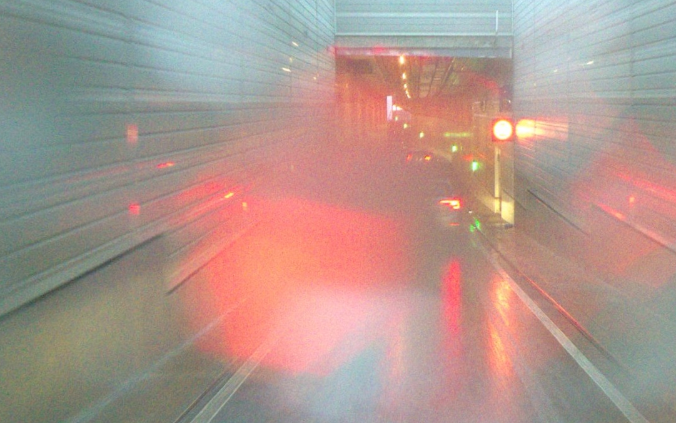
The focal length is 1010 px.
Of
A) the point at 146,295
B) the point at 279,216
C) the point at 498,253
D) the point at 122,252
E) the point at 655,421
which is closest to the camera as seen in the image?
the point at 655,421

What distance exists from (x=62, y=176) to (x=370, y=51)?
21.8 m

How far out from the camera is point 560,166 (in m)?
18.8

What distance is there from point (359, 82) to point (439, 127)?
660 inches

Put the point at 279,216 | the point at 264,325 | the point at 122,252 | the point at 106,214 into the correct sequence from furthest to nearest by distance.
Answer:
the point at 279,216 > the point at 264,325 > the point at 122,252 > the point at 106,214

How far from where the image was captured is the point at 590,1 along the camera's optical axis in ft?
49.5

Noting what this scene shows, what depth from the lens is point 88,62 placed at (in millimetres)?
6615

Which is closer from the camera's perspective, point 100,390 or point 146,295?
point 100,390

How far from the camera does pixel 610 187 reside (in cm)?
1394

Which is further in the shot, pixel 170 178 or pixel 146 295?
pixel 170 178

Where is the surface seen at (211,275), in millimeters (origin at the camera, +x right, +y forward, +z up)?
(-1287, 10540, -623)

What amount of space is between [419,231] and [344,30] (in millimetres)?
8103

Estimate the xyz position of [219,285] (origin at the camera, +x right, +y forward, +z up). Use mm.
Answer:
(-1262, 11130, -763)

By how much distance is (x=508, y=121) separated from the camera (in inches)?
1081

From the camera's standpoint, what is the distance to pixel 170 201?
8848 millimetres

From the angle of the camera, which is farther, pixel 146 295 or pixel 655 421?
pixel 146 295

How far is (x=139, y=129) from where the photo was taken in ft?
25.9

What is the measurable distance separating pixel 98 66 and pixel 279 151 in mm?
9034

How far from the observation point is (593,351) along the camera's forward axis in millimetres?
9389

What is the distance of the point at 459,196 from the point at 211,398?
14.5 metres

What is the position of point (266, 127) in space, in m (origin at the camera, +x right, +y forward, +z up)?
(-0.99, 14.39, 1.14)

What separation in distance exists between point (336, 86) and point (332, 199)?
9.93ft

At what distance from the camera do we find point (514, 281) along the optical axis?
15600 millimetres
